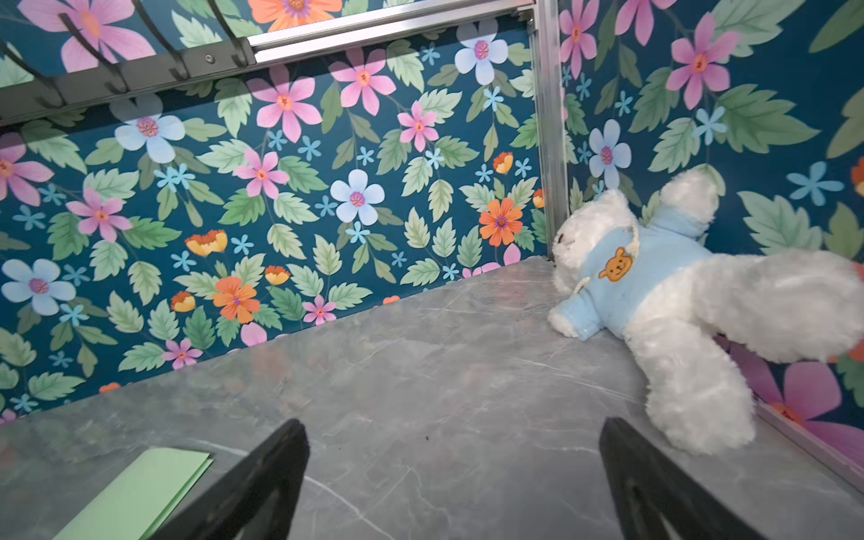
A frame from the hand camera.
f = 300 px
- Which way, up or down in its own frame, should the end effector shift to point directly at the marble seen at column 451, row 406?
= down
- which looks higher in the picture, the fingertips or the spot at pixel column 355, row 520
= The fingertips.
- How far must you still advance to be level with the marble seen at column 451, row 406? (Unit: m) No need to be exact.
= 0.16
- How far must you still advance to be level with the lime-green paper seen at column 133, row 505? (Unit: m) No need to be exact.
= 0.10
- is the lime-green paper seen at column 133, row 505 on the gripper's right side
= No.
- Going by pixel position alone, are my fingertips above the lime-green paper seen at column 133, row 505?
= Yes.
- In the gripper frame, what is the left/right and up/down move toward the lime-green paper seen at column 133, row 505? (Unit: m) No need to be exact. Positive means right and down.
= (-0.31, 0.25)
